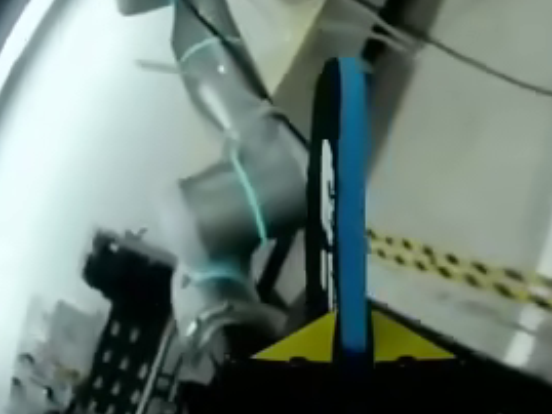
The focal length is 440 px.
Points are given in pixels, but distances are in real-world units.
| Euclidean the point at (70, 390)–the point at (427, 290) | 111.2 in. |
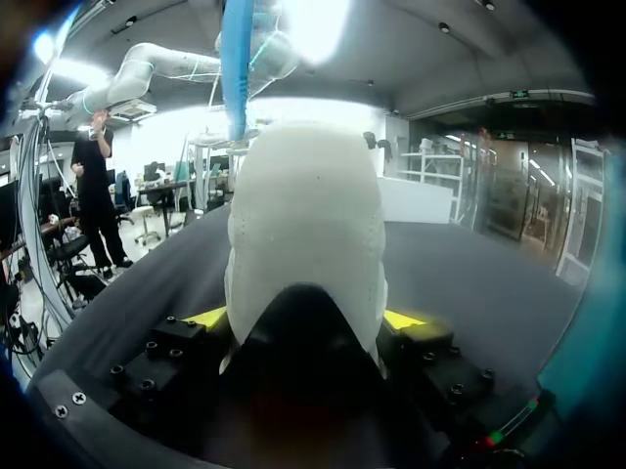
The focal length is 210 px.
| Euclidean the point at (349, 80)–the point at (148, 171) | 188.5 in. |
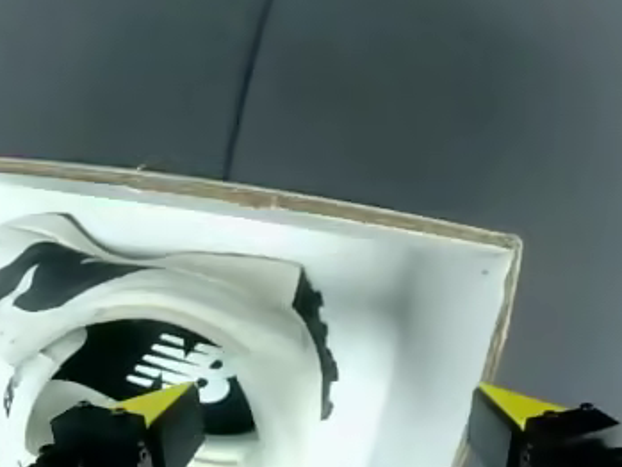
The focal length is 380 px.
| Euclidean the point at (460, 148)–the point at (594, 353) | 8.0 in. |
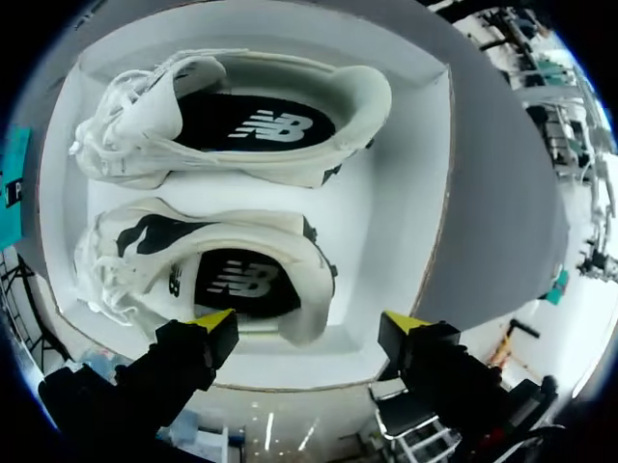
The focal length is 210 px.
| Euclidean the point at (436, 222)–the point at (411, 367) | 4.0 in. |
